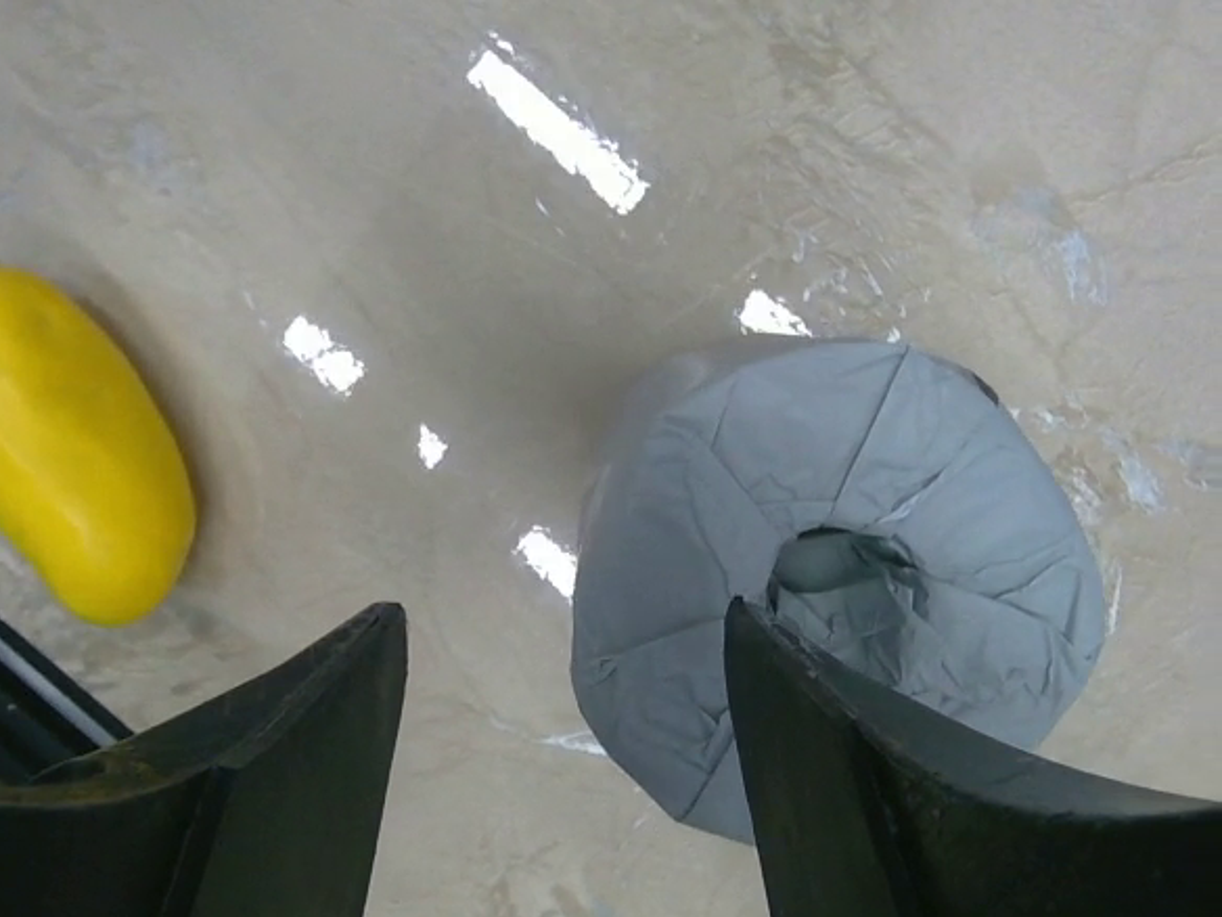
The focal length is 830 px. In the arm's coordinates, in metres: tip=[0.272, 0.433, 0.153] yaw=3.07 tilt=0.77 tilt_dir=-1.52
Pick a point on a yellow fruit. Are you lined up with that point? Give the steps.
Yellow fruit: at (47, 428)
Going straight down, the gripper lands at: (573, 593)
Offset right in the image ≈ -0.167 m
Offset up in the image ≈ 0.033 m
Image right, in the arm's axes = (cos(yaw), sin(yaw)) = (cos(3.07), sin(3.07)) = (-0.997, 0.072)
Image up, in the arm's axes = (-sin(yaw), cos(yaw)) = (-0.072, -0.997)
Move = offset right × image right + offset up × image up = -0.167 × (-0.997, 0.072) + 0.033 × (-0.072, -0.997) = (0.164, -0.045) m
Target = tip + move = (0.272, 0.433) + (0.164, -0.045) = (0.436, 0.388) m
Length of the move = √(0.164² + (-0.045)²) = 0.170 m
Lined up (within 0.02 m)? 0.170 ≥ 0.02, so no
